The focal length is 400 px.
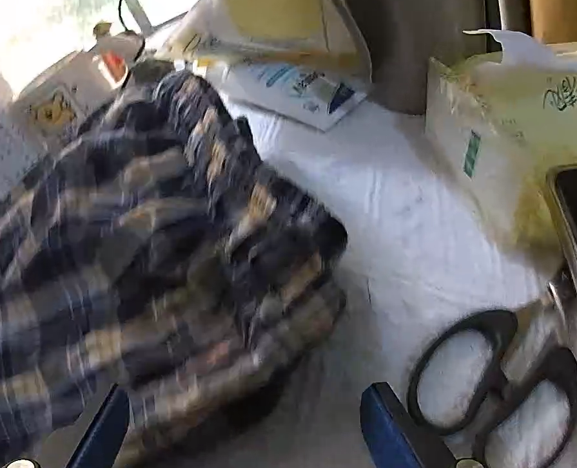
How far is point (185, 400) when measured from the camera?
4.29 inches

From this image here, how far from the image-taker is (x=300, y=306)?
0.113m

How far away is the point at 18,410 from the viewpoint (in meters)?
0.128

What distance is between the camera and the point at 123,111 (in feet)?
0.579

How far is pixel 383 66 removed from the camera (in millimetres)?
195

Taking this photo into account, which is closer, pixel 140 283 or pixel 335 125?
pixel 140 283

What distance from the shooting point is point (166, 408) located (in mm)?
109

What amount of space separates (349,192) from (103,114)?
0.136 metres

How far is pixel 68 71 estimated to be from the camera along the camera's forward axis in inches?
12.61

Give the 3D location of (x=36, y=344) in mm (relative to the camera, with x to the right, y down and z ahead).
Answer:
(-111, 47, 145)

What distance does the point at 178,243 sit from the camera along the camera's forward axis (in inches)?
5.47

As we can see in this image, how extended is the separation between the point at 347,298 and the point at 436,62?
0.395ft

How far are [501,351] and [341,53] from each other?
0.163 meters

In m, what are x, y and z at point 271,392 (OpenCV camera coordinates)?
(-0.005, 0.056, 0.132)

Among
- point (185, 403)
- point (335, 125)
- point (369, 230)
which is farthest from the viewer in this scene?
point (335, 125)

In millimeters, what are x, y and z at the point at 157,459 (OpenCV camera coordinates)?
(-48, 83, 125)

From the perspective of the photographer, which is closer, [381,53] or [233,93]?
[381,53]

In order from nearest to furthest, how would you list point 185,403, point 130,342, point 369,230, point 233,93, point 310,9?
point 185,403 < point 130,342 < point 369,230 < point 310,9 < point 233,93

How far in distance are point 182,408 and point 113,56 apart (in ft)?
1.262

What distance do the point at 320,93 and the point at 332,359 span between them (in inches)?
6.33

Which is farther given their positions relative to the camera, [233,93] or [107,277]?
[233,93]

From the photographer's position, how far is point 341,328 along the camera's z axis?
141 mm

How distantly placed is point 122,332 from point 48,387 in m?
0.044
